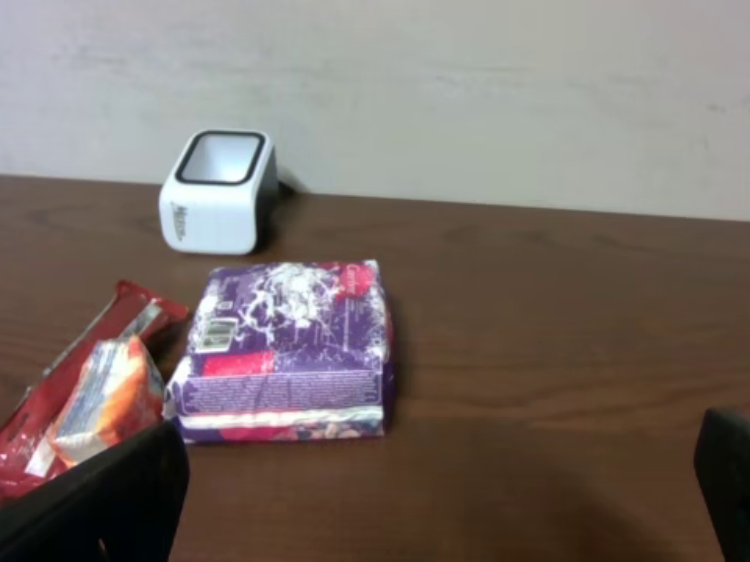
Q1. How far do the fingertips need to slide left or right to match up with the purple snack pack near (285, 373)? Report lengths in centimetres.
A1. 7.9 to the left

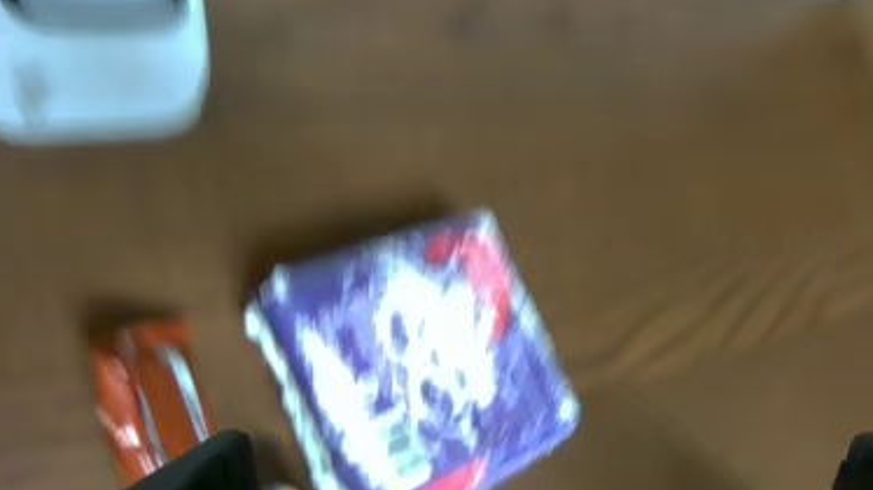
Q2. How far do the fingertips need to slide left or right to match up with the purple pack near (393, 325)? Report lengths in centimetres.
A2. 6.8 to the left

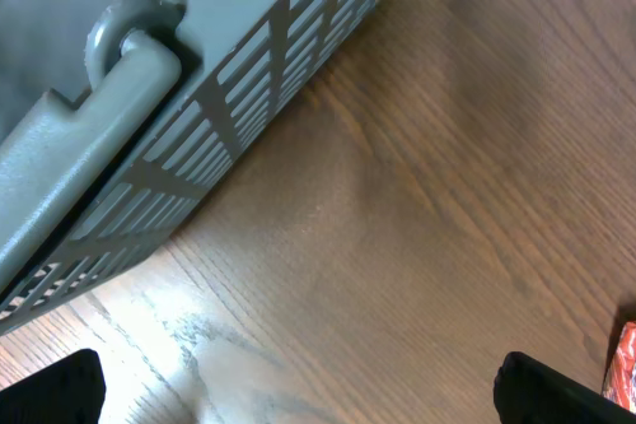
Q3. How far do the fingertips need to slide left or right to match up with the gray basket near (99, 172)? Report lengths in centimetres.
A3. 5.0 to the left

